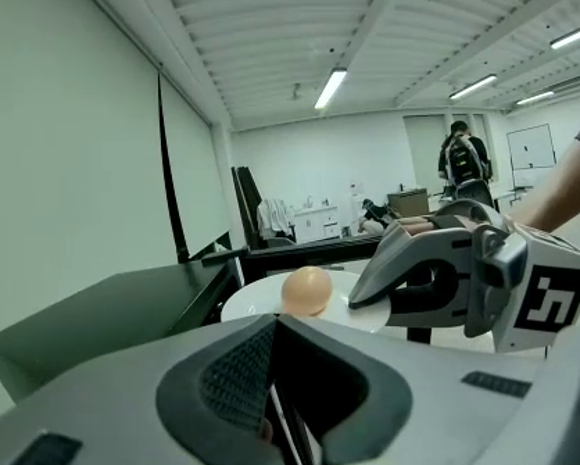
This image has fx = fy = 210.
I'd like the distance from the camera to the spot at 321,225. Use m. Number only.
4.25
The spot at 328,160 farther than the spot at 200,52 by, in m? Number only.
2.69
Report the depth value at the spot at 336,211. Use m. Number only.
4.30
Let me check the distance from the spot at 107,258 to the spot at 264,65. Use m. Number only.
2.85
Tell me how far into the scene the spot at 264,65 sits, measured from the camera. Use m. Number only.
2.29
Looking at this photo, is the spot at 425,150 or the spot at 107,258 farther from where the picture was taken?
spot at 425,150
